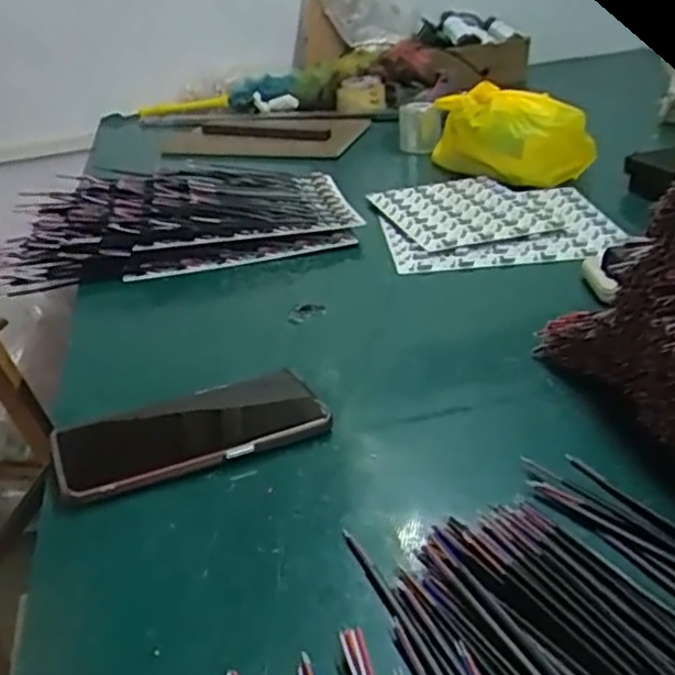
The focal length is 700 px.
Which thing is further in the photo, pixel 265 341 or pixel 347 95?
pixel 347 95

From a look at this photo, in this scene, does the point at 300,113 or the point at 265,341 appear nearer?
the point at 265,341

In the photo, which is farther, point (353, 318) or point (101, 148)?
point (101, 148)

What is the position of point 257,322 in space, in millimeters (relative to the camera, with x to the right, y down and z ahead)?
(-83, -16, 727)

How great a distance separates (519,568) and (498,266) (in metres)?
0.39

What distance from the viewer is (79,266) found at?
71.0cm

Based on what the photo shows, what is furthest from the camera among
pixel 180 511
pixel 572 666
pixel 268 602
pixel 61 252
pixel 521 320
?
pixel 61 252

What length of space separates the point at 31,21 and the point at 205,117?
40.6 centimetres

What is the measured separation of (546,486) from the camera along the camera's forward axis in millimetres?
385

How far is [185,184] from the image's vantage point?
819 mm

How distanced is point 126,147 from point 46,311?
0.35 meters

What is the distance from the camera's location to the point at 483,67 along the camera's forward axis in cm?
133.5

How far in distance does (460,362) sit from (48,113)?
3.648 feet

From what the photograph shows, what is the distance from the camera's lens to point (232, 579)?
345 millimetres

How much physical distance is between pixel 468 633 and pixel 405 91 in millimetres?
1102

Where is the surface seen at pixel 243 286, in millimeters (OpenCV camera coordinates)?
(-93, -50, 689)

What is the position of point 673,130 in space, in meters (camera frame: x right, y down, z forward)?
(0.493, -0.304, 1.024)

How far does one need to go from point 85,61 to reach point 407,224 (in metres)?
0.95

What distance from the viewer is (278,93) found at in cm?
130.1

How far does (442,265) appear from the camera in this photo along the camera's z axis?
67.1 centimetres

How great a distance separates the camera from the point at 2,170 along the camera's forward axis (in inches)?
56.13

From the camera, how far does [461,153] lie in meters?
0.90

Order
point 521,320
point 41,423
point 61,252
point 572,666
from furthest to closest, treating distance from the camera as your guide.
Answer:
point 41,423 → point 61,252 → point 521,320 → point 572,666
